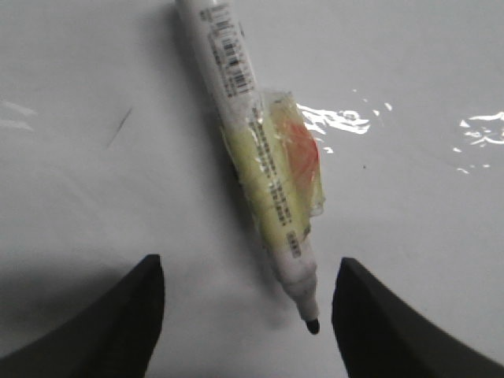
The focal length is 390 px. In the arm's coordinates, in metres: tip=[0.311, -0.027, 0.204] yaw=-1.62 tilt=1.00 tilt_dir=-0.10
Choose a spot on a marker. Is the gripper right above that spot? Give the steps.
Marker: pixel (272, 149)
Going straight down, the gripper lands at: (236, 333)
Gap right in the picture ≈ 0.004 m
Gap up in the picture ≈ 0.036 m
Picture right, in the arm's axes = (cos(yaw), sin(yaw)) = (cos(-1.62), sin(-1.62)) = (-0.049, -0.999)
Picture up, in the arm's axes = (-sin(yaw), cos(yaw)) = (0.999, -0.049)
Move = gap right × picture right + gap up × picture up = 0.004 × (-0.049, -0.999) + 0.036 × (0.999, -0.049) = (0.036, -0.006) m
New position = tip + move = (0.311, -0.027) + (0.036, -0.006) = (0.347, -0.033) m
Length of the move = √(0.036² + (-0.006)²) = 0.036 m
Lined up (within 0.02 m)? 0.036 ≥ 0.02, so no
